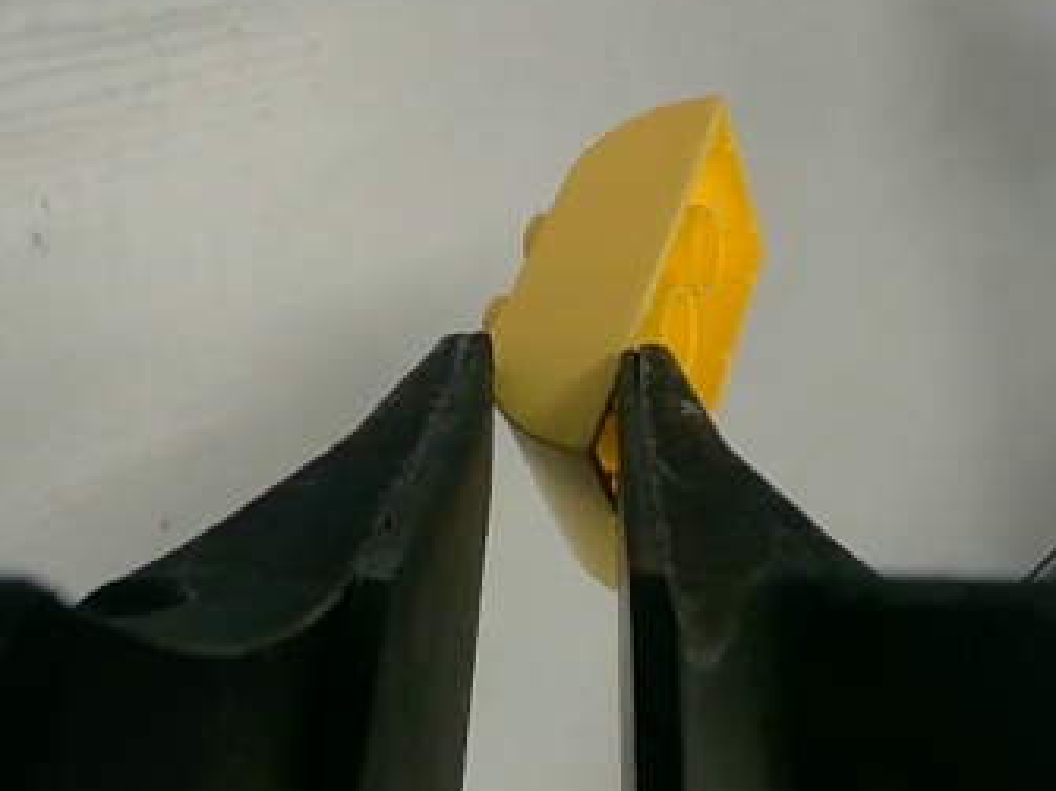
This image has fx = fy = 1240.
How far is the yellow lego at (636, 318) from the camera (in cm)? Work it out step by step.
Physical size: about 3.3 cm
Edge pixels: (524, 236), (722, 381)
Size in the image = sqrt((722 - 524)^2 + (381 - 236)^2) = 245 px
Distance = focal length * physical size / size in the image = 1240 * 3.3 / 245 = 16.7 cm
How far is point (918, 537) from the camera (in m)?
0.485
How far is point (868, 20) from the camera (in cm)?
46.3
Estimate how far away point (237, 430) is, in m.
0.281
